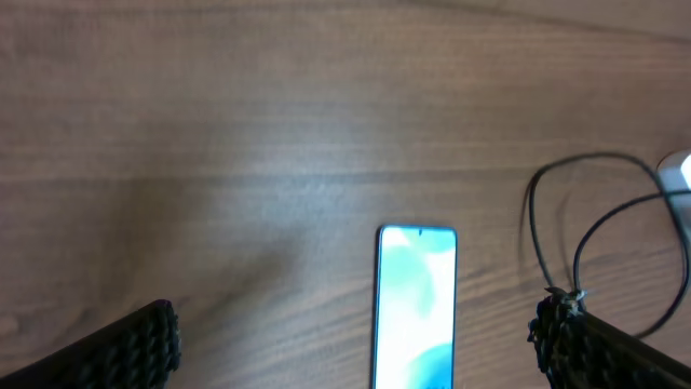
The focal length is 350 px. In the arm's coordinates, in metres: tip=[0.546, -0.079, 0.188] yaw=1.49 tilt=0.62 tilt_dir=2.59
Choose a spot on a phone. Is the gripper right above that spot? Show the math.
Phone: pixel (416, 257)
Going straight down, the gripper lands at: (269, 257)
Gap right in the picture ≈ 0.124 m
Gap up in the picture ≈ -0.002 m
Picture right, in the arm's axes = (cos(yaw), sin(yaw)) = (cos(1.49), sin(1.49)) = (0.081, 0.997)
Picture up, in the arm's axes = (-sin(yaw), cos(yaw)) = (-0.997, 0.081)
Move = gap right × picture right + gap up × picture up = 0.124 × (0.081, 0.997) + (-0.002) × (-0.997, 0.081) = (0.012, 0.123) m
Target = tip + move = (0.546, -0.079) + (0.012, 0.123) = (0.558, 0.044) m
Distance to move = √(0.012² + 0.123²) = 0.124 m
Lined up (within 0.02 m)? 0.124 ≥ 0.02, so no
